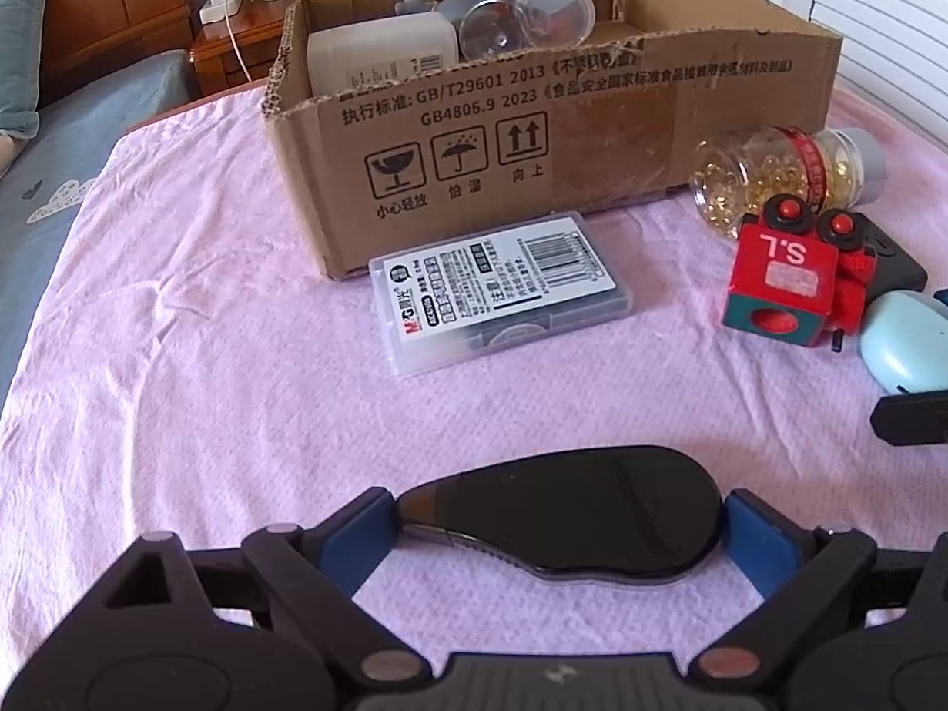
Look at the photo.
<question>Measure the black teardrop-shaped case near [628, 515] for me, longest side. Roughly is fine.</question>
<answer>About 8 cm.</answer>
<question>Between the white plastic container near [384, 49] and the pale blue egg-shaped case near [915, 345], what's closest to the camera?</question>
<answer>Closer: the pale blue egg-shaped case</answer>
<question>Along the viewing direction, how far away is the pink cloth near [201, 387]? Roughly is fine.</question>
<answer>Roughly 19 cm.</answer>
